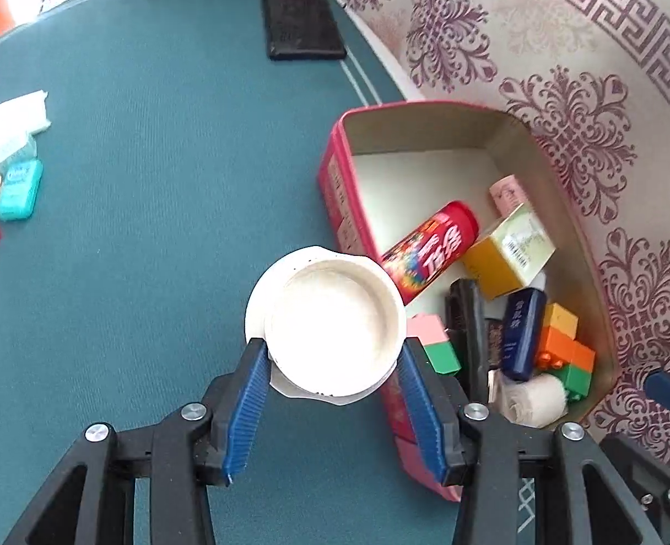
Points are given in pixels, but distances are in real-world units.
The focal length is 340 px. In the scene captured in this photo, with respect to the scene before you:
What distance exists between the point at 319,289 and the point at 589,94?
24.6cm

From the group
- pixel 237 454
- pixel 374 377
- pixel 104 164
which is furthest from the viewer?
pixel 104 164

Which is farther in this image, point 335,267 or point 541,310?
point 541,310

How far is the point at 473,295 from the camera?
20.6cm

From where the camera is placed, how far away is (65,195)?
0.199 meters

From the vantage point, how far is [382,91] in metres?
0.285

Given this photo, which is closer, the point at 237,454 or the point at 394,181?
the point at 237,454

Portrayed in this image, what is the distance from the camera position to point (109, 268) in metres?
0.194

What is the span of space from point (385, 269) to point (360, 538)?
180 mm

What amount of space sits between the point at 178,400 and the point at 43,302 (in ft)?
0.416

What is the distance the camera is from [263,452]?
0.183 meters

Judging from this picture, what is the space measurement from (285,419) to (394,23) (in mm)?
393

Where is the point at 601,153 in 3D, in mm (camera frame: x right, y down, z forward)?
(208, -90, 190)

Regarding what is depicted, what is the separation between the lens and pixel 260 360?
0.347ft

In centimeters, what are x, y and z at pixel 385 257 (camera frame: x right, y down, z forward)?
(3.1, -0.9, 20.7)

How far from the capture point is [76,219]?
19.7 cm

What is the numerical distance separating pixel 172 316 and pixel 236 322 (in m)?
0.042

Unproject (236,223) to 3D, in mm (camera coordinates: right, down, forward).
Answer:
(-67, -33, 222)

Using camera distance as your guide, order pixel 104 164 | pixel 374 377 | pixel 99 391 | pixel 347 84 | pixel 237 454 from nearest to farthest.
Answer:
pixel 237 454 < pixel 374 377 < pixel 99 391 < pixel 104 164 < pixel 347 84

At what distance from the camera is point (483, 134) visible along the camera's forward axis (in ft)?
0.885

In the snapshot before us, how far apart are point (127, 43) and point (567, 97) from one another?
426mm

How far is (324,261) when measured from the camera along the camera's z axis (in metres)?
0.121

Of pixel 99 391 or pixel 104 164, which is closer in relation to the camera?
pixel 99 391
